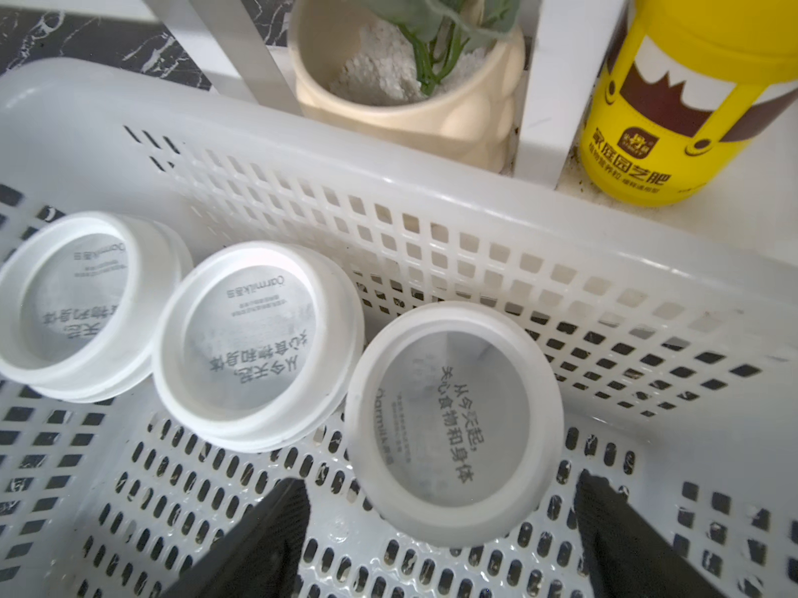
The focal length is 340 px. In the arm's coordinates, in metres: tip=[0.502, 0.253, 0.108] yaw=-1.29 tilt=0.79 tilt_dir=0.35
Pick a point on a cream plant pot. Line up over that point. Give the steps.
Cream plant pot: pixel (458, 125)
Spot straight below the gripper: (445, 490)
Gap right in the image ≈ 0.006 m
Gap up in the image ≈ 0.117 m
Image right, in the arm's axes = (cos(yaw), sin(yaw)) = (cos(-1.29), sin(-1.29)) = (0.277, -0.961)
Image up, in the arm's axes = (-sin(yaw), cos(yaw)) = (0.961, 0.277)
Move = gap right × image right + gap up × image up = 0.006 × (0.277, -0.961) + 0.117 × (0.961, 0.277) = (0.114, 0.027) m
Target = tip + move = (0.502, 0.253) + (0.114, 0.027) = (0.616, 0.280) m
Length of the move = √(0.114² + 0.027²) = 0.117 m
Already lined up (within 0.02 m)? 0.117 ≥ 0.02, so no
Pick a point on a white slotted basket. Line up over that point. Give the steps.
White slotted basket: pixel (747, 378)
Spot straight below the gripper: (445, 490)
Gap right in the image ≈ 0.098 m
Gap up in the image ≈ 0.031 m
Image right, in the arm's axes = (cos(yaw), sin(yaw)) = (cos(-1.29), sin(-1.29)) = (0.277, -0.961)
Image up, in the arm's axes = (-sin(yaw), cos(yaw)) = (0.961, 0.277)
Move = gap right × image right + gap up × image up = 0.098 × (0.277, -0.961) + 0.031 × (0.961, 0.277) = (0.057, -0.086) m
Target = tip + move = (0.502, 0.253) + (0.057, -0.086) = (0.559, 0.167) m
Length of the move = √(0.057² + (-0.086)²) = 0.103 m
Already lined up (within 0.02 m)? 0.103 ≥ 0.02, so no
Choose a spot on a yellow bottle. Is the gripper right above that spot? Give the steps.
Yellow bottle: pixel (707, 65)
Spot straight below the gripper: (445, 490)
Gap right in the image ≈ 0.090 m
Gap up in the image ≈ 0.124 m
Image right, in the arm's axes = (cos(yaw), sin(yaw)) = (cos(-1.29), sin(-1.29)) = (0.277, -0.961)
Image up, in the arm's axes = (-sin(yaw), cos(yaw)) = (0.961, 0.277)
Move = gap right × image right + gap up × image up = 0.090 × (0.277, -0.961) + 0.124 × (0.961, 0.277) = (0.144, -0.052) m
Target = tip + move = (0.502, 0.253) + (0.144, -0.052) = (0.646, 0.201) m
Length of the move = √(0.144² + (-0.052)²) = 0.153 m
Lined up (within 0.02 m)? 0.153 ≥ 0.02, so no
